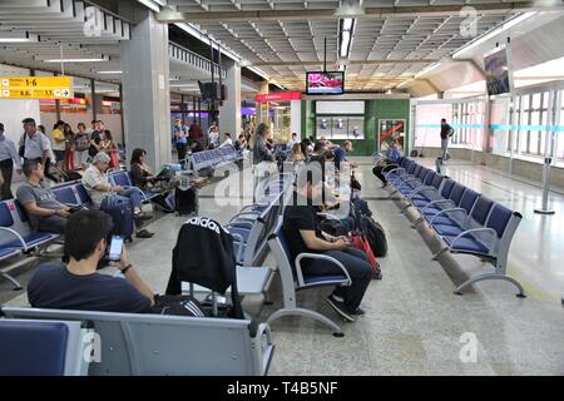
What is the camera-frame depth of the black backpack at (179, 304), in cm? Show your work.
Edge pixels: (152, 310), (206, 314)
Real size parallel to the image plane ≈ 28.9 cm
Apparent size = √((206 − 152)² + (314 − 310)²) = 54 px
Focal length ≈ 520 px
Distance from the camera = focal length × real size / apparent size = 520 × 28.9 / 54 = 278.3 cm
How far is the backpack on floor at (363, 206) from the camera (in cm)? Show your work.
Edge pixels: (357, 196), (367, 216)
Real size parallel to the image plane ≈ 28.8 cm
Apparent size = √((367 − 357)² + (216 − 196)²) = 22 px
Distance from the camera = focal length × real size / apparent size = 520 × 28.8 / 22 = 680.7 cm
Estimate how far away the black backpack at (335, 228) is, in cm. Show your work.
Edge pixels: (319, 224), (348, 230)
Real size parallel to the image plane ≈ 33.1 cm
Apparent size = √((348 − 319)² + (230 − 224)²) = 30 px
Distance from the camera = focal length × real size / apparent size = 520 × 33.1 / 30 = 573.7 cm
